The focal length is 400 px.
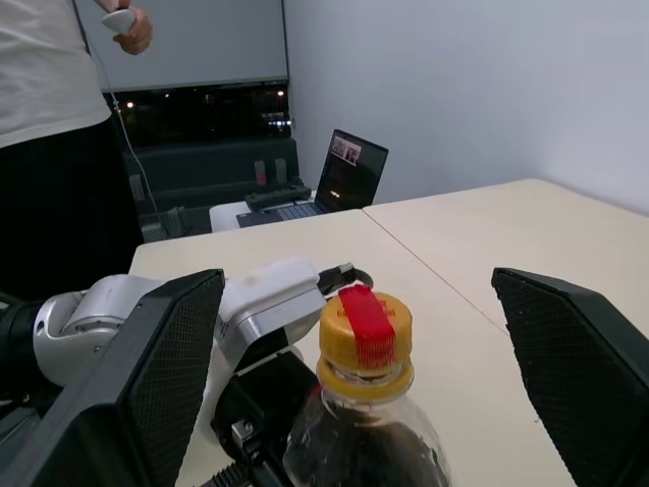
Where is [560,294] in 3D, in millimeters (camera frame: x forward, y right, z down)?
(78, 46, 10)

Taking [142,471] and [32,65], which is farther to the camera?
[32,65]

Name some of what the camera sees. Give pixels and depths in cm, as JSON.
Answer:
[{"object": "person", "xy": [59, 90], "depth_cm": 76.7}, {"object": "yellow cap", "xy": [365, 335], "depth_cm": 10.6}, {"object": "laptop", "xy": [345, 161], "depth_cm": 97.0}]

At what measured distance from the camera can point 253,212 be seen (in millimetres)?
1020

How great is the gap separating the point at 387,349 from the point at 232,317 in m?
0.066

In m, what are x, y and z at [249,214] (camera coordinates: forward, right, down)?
(1.016, -0.191, -0.075)

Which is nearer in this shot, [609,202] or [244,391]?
[244,391]

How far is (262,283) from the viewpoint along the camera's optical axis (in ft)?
0.511

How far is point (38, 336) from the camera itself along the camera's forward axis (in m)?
0.217

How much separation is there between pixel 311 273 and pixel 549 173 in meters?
0.789

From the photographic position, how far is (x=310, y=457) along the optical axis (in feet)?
0.414

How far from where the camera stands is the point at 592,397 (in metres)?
0.068

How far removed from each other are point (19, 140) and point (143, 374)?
0.859m

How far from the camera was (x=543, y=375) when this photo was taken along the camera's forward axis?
0.083 m

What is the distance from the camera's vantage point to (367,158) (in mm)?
925

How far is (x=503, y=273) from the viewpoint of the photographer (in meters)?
0.101

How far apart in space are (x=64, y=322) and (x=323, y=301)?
0.535 ft

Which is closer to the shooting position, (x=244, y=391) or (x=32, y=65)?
(x=244, y=391)
